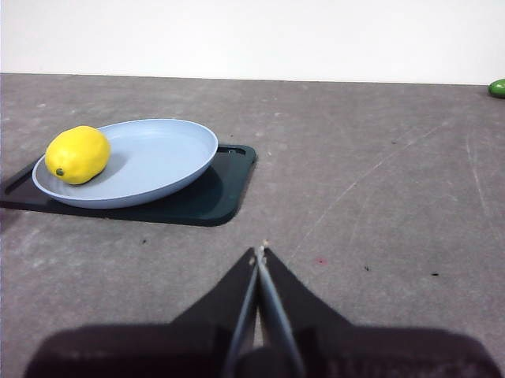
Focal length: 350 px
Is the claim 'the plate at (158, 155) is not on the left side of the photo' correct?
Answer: no
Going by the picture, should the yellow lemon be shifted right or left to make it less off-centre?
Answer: right
